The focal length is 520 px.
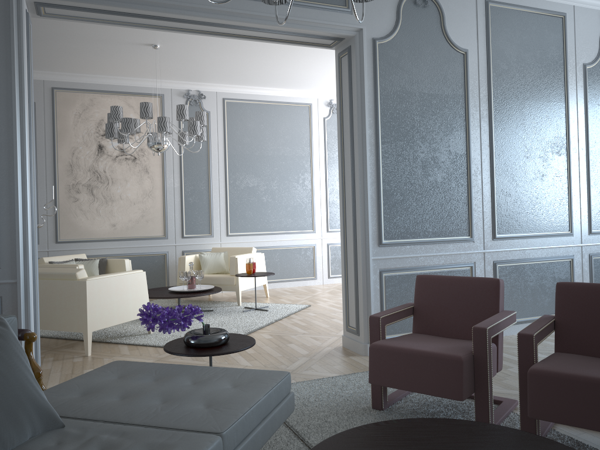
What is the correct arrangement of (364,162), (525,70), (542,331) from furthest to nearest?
(525,70)
(364,162)
(542,331)

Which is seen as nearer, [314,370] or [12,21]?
[12,21]

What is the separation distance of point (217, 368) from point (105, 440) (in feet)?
2.24

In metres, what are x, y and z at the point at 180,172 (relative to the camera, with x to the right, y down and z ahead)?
(-1.54, -0.56, 6.68)

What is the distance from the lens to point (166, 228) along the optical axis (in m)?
6.58

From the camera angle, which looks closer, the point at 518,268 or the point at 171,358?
the point at 171,358

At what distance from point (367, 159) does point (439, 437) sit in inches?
86.1

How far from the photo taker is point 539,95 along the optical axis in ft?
13.7

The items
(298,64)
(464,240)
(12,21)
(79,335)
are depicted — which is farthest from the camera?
(298,64)

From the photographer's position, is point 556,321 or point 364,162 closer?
point 556,321

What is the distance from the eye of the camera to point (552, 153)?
166 inches

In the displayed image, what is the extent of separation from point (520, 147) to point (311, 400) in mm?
2648

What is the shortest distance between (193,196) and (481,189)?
12.9ft

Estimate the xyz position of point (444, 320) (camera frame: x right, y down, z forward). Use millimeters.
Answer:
(741, 535, 2666)

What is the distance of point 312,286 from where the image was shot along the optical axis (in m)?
7.28

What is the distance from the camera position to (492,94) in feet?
13.1

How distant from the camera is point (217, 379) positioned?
191 centimetres

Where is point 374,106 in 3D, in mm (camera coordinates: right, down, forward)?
(512, -752, 3585)

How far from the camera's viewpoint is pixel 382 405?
250cm

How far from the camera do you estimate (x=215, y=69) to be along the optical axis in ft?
20.2

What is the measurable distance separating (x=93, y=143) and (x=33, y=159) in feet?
11.9

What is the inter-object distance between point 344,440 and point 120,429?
683 millimetres

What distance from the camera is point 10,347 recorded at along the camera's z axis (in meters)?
1.44
